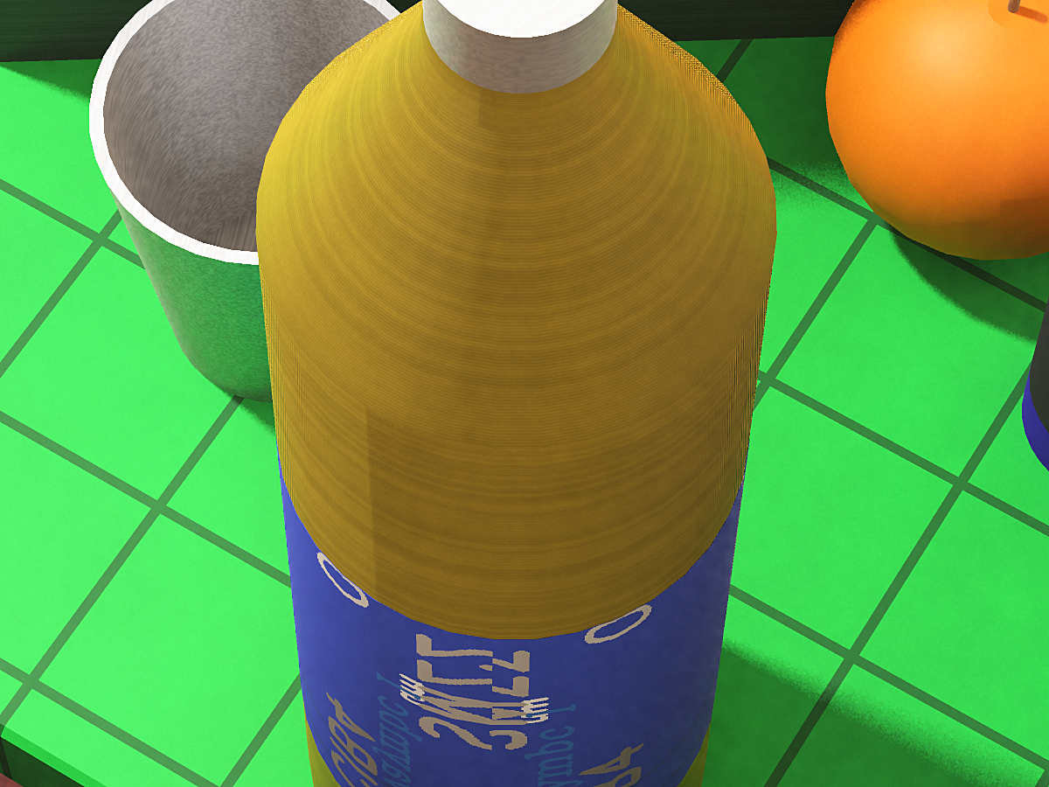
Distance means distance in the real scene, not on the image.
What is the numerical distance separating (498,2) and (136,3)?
35.3cm

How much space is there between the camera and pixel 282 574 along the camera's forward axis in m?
0.888

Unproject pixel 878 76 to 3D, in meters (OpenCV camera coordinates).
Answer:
(0.079, -0.071, 0.882)

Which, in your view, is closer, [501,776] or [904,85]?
[501,776]

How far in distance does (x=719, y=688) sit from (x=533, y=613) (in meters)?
0.181

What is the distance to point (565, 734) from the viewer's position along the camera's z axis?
755 mm

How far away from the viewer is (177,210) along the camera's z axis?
35.62 inches

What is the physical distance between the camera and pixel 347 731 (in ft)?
2.584

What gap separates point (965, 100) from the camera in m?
0.871

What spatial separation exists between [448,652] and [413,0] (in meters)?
0.255

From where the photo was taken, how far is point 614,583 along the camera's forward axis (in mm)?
700

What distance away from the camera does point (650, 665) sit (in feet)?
2.442

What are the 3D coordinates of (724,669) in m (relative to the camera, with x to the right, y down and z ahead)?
(0.045, 0.062, 0.878)

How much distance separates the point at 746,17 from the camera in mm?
947

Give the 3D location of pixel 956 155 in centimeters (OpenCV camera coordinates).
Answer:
(9.6, -5.3, 87.4)

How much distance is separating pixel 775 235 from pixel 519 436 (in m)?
0.058

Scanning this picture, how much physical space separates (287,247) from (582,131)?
0.064m

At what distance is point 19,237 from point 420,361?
31.0 cm

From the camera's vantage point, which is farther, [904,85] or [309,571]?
[904,85]

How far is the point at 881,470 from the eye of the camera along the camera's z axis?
35.50 inches
